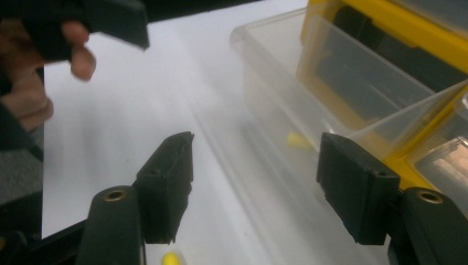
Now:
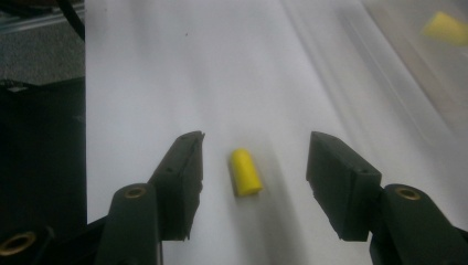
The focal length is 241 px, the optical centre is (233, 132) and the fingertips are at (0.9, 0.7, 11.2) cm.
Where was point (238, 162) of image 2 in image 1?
out of view
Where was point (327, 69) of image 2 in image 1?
[234, 172]
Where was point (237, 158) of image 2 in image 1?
[167, 261]
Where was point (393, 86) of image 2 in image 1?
[282, 179]
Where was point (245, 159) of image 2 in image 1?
[172, 262]
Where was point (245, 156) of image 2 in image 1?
[172, 258]
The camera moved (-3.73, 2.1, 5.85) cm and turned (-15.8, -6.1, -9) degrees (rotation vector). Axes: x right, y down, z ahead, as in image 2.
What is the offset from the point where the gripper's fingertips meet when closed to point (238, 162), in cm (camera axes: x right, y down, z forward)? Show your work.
Same point in image 1: out of view, so can't triangulate
Depth ≈ 12.6 cm
Right of the camera = (x − centre x) × depth ÷ focal length = (238 − 233) × 12.6 ÷ 241 = 0.3 cm
Down from the camera = (y − centre y) × depth ÷ focal length = (162 − 132) × 12.6 ÷ 241 = 1.6 cm
From the fingertips = (right, down, depth) − fingertips = (0.3, 1.6, 12.6) − (0.9, 0.7, 11.2) = (-0.6, 0.9, 1.4) cm
Between the fingers? maybe
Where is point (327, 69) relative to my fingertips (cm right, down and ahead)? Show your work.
Same point in image 1: (234, 172)
Lens distortion: small
Without the rotation = (234, 172) rotated by (15.8, 6.1, 9) degrees = (259, 107)
Parallax in x = 259 − 327 = -68 px
Pixels from centre = 259 − 233 = 26 px
Depth = (focal length × move right − pixels from centre × move ahead) ÷ parallax = (241 × (-3.73) − 26 × 5.85) ÷ (-68) = (-898.93 − 152.1) ÷ (-68) = -1051.03 ÷ (-68) = 15.5 cm
Right of the camera = (x − centre x) × depth ÷ focal length = (327 − 233) × 15.5 ÷ 241 = 6.0 cm
Down from the camera = (y − centre y) × depth ÷ focal length = (69 − 132) × 15.5 ÷ 241 = -4.1 cm
From the fingertips = (right, down, depth) − fingertips = (6.0, -4.1, 15.5) − (0.9, 0.7, 11.2) = (5.1, -4.8, 4.3) cm
Between the fingers? no
